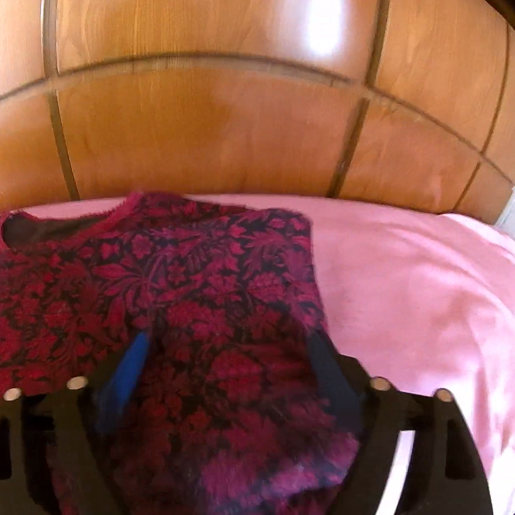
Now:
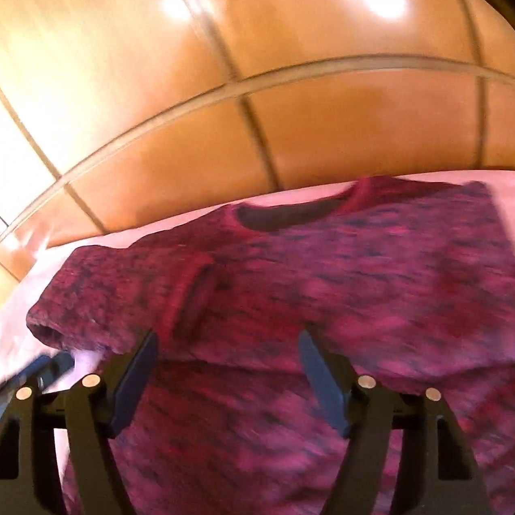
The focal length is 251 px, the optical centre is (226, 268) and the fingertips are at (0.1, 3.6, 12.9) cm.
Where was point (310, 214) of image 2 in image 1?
[61, 232]
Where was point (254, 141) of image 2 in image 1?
[59, 143]
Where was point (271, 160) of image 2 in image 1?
[72, 166]
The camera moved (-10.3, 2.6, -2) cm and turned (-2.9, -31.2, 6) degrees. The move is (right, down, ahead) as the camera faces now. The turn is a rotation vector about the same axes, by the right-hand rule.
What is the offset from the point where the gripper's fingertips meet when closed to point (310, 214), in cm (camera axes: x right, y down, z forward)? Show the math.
Same point in image 1: (61, 232)
Lens distortion: too large to triangulate
Estimated depth: about 24.5 cm
Right of the camera: about 8.7 cm
Down from the camera: about -5.6 cm
Offset = (right, down, depth) - fingertips = (8.7, -5.6, 24.5) - (0.1, 3.6, 12.9) = (8.6, -9.2, 11.6) cm
Between the fingers? no
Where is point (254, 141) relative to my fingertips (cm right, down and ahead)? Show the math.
Same point in image 1: (59, 143)
Lens distortion: too large to triangulate
Estimated depth: about 29.8 cm
Right of the camera: about 3.6 cm
Down from the camera: about -16.7 cm
Offset = (right, down, depth) - fingertips = (3.6, -16.7, 29.8) - (0.1, 3.6, 12.9) = (3.5, -20.3, 16.9) cm
Between the fingers? no
